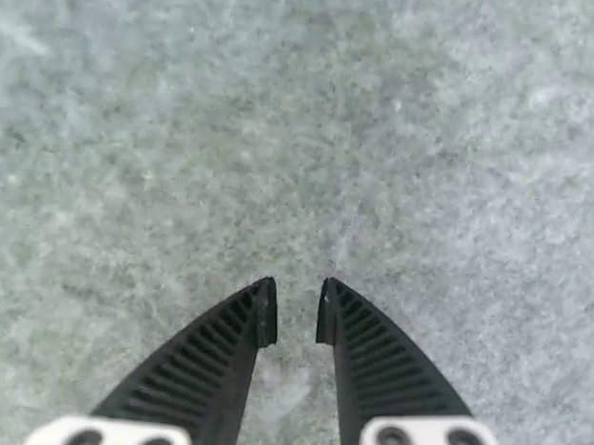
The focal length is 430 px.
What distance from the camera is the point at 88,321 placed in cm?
12.6

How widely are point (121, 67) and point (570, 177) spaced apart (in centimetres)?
13.7

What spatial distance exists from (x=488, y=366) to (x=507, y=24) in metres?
0.105

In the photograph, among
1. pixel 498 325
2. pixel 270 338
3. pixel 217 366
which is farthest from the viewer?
pixel 498 325

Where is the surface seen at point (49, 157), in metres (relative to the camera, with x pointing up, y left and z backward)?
(0.018, 0.069, -0.120)

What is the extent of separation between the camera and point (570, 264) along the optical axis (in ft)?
0.459

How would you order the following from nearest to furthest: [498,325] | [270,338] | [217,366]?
1. [217,366]
2. [270,338]
3. [498,325]

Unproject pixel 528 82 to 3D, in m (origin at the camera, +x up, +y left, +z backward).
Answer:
(0.042, -0.069, -0.131)

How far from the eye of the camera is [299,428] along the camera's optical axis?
137 mm

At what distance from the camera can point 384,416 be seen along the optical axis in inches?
3.14

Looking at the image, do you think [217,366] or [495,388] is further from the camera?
[495,388]

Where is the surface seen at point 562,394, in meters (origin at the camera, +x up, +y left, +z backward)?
(-0.056, -0.087, -0.144)

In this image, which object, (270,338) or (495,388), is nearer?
(270,338)

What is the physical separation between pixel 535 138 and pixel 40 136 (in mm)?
144

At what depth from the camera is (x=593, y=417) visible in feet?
0.478

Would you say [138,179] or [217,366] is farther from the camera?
[138,179]

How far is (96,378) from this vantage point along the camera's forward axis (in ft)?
0.418

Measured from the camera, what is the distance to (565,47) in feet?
0.429

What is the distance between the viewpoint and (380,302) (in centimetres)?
13.5

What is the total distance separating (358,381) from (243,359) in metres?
0.028

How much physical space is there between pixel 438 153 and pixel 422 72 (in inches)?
0.96

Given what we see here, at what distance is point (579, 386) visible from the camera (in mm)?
144

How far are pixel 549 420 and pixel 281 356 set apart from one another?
0.092m
